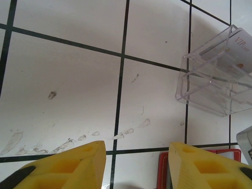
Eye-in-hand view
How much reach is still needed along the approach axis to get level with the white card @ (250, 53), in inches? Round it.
5

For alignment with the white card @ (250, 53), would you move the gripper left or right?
right

